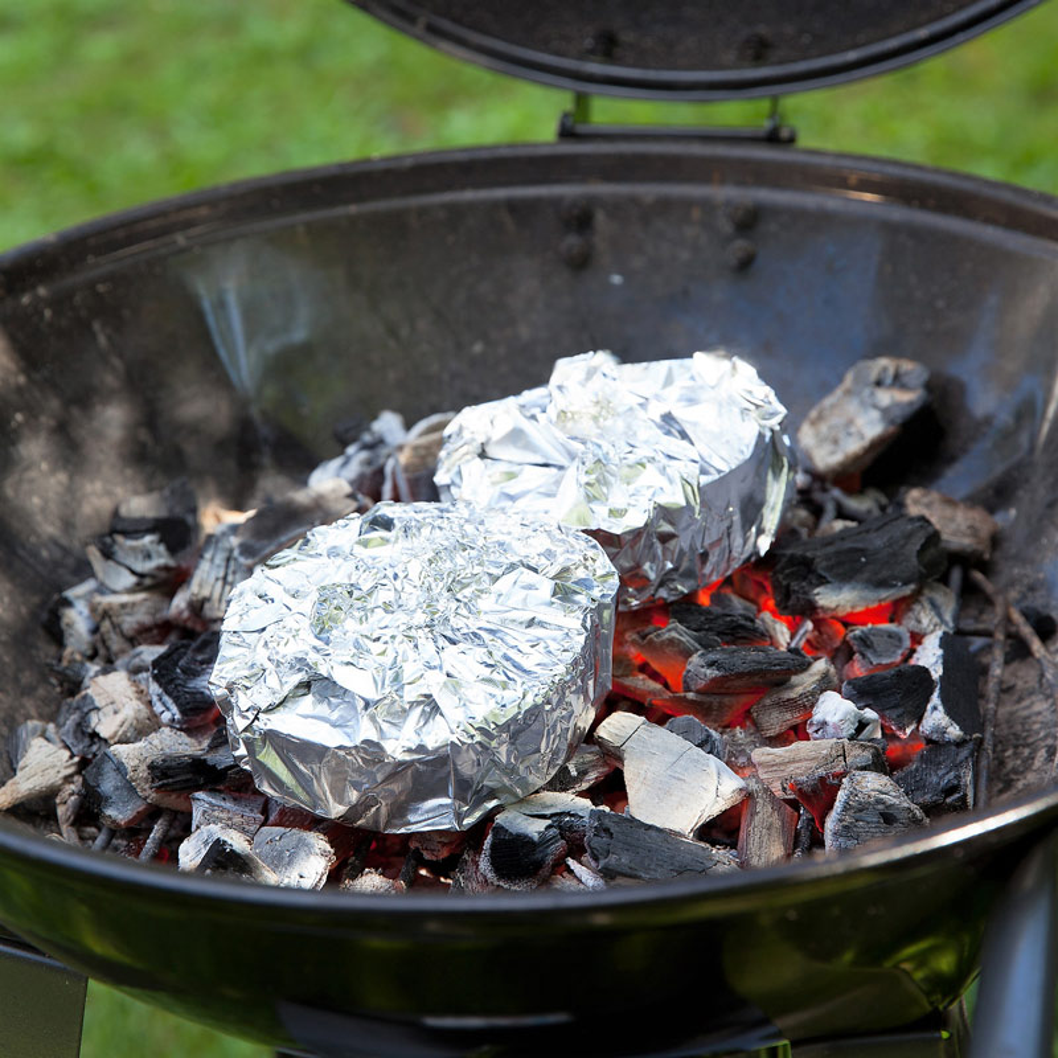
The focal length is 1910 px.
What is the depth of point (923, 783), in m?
0.625
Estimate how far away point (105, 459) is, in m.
0.755
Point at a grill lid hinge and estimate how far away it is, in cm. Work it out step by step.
Position in the image: (672, 131)
Endpoints: (558, 123), (796, 131)
Span in the image = sqrt((796 - 558)^2 + (131 - 123)^2) = 238 px
Real span ≈ 10.1 cm
Distance = focal length * real span / span in the image = 1910 * 10.1 / 238 = 81.1 cm
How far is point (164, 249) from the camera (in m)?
0.769
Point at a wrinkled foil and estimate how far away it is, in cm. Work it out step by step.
Position in the image: (417, 661)
Endpoints: (226, 717), (611, 610)
Span in the image = sqrt((611 - 226)^2 + (717 - 610)^2) = 400 px
Real span ≈ 12.5 cm
Distance = focal length * real span / span in the image = 1910 * 12.5 / 400 = 59.7 cm
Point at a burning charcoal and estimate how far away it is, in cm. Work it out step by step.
Position in the image: (856, 566)
Endpoints: (774, 586), (939, 545)
Span in the image = sqrt((939 - 774)^2 + (586 - 545)^2) = 170 px
Real span ≈ 6.2 cm
Distance = focal length * real span / span in the image = 1910 * 6.2 / 170 = 69.7 cm
